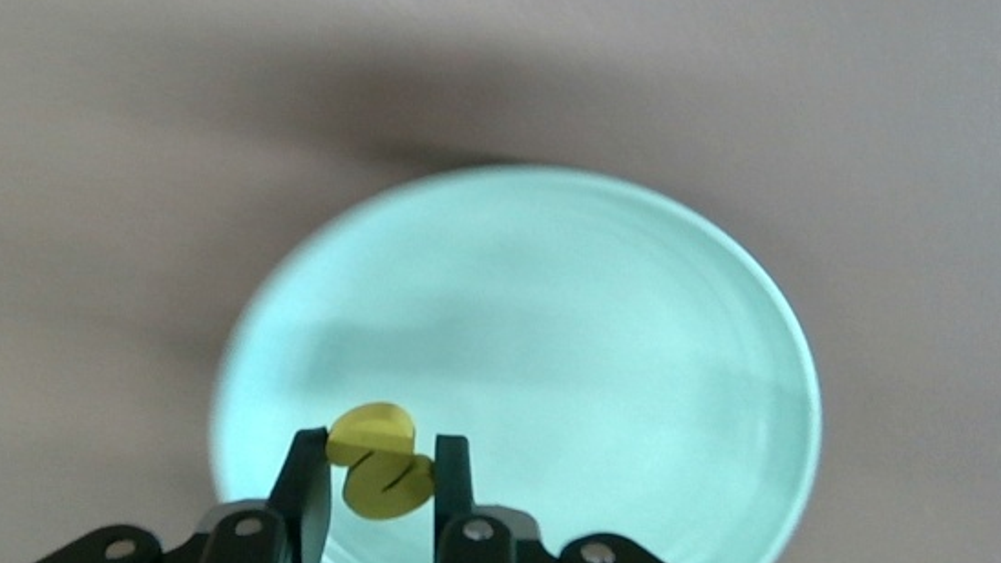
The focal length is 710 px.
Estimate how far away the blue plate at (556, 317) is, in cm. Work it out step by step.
Actual size: about 18.8 cm
Edges: (252, 304), (819, 421)
Size in the image = sqrt((819 - 252)^2 + (421 - 304)^2) = 579 px
Distance from the camera = focal length * actual size / size in the image = 710 * 18.8 / 579 = 23.1 cm
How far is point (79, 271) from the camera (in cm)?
24.5
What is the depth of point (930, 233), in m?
0.238
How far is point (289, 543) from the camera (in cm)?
12.3
